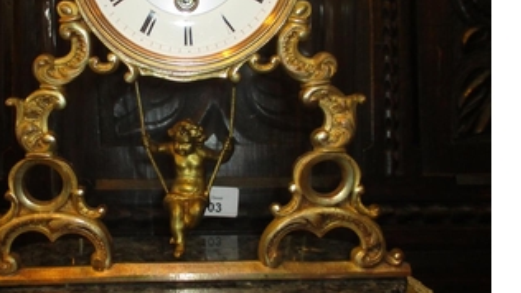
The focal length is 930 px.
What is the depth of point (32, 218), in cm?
48.5
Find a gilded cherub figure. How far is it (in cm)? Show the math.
Position in the image: (188, 176)
Endpoints: (178, 257), (192, 122)
Apparent size = sqrt((192 - 178)^2 + (257 - 122)^2) = 136 px
True size ≈ 7.5 cm
Distance from the camera = focal length * true size / apparent size = 930 * 7.5 / 136 = 51.3 cm
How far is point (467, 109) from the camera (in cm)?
68.8
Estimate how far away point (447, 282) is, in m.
0.666
